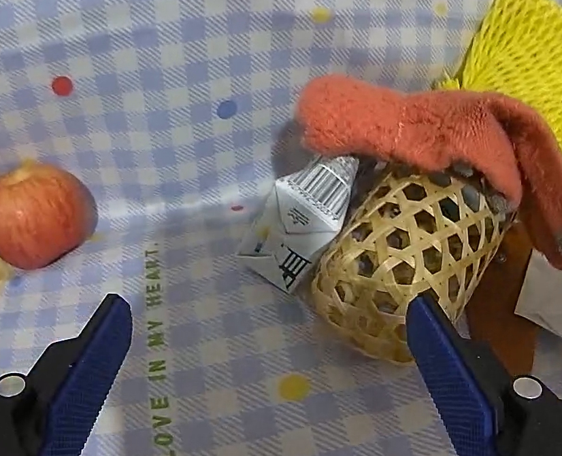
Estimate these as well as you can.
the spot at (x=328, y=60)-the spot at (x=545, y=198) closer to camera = The spot at (x=545, y=198).
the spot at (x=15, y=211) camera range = 23.4 centimetres.
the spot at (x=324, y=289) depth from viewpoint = 18.7 centimetres.
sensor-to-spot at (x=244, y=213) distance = 30.8 centimetres.
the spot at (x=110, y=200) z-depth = 31.0 centimetres.
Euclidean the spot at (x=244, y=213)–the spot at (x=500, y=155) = 18.9 centimetres.
